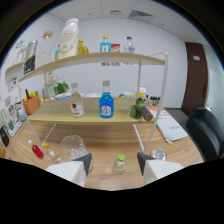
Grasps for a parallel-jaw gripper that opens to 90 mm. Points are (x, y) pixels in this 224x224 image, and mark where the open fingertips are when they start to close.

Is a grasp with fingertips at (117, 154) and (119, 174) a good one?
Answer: Yes

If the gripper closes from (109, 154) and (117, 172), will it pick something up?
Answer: No

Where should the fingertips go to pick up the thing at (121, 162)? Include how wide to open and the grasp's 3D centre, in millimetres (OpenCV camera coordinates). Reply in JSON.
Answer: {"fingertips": [[111, 170], [128, 157]], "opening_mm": 64, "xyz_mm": [24, 140, 208]}

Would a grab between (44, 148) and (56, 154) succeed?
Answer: Yes

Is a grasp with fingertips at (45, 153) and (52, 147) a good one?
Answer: Yes

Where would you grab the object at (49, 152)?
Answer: [[44, 148], [57, 150]]

